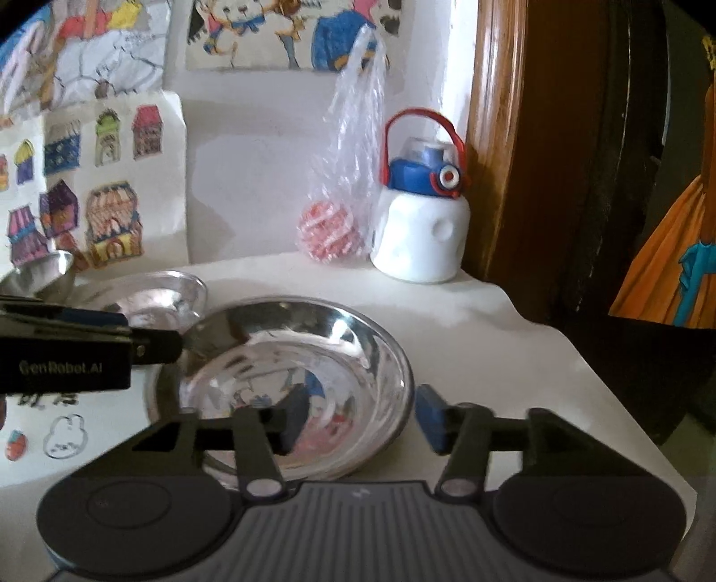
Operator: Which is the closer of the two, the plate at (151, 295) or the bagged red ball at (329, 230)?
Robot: The plate.
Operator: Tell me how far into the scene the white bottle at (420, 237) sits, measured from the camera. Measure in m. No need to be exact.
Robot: Approximately 0.35 meters.
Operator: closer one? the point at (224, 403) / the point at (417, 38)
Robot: The point at (224, 403).
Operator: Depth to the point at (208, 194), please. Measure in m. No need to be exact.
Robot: Approximately 0.36 meters.
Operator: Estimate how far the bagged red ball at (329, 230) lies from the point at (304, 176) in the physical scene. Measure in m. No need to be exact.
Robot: Approximately 0.09 meters.
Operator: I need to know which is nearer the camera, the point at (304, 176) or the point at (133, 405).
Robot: The point at (133, 405).
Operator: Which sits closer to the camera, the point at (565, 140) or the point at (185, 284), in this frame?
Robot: The point at (185, 284).
